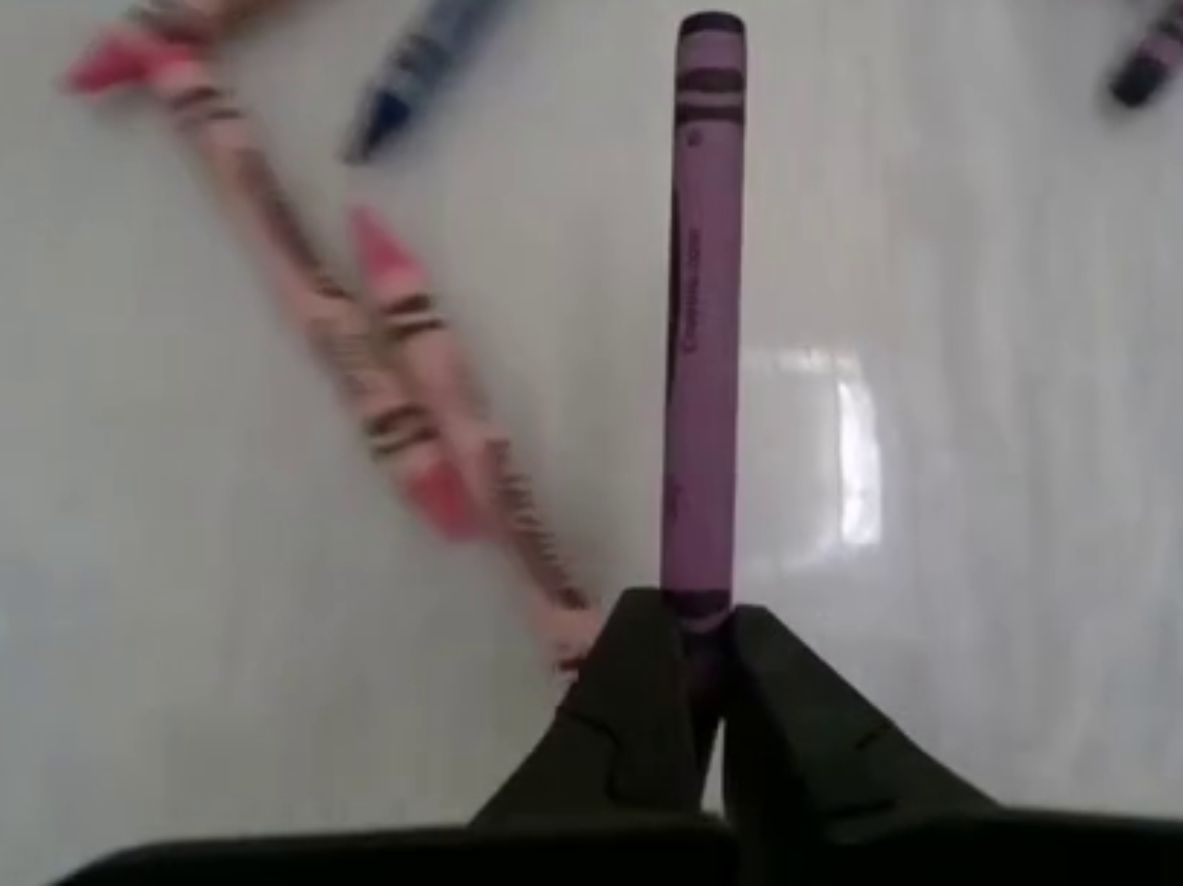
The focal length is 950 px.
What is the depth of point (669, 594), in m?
0.100
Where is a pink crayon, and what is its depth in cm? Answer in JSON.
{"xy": [431, 352], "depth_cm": 14.3}
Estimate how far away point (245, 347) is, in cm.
14.6
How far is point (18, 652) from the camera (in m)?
0.135
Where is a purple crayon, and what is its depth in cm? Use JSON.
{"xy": [1155, 76], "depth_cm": 16.2}
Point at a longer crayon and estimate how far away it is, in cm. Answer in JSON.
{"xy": [321, 309], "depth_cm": 14.4}
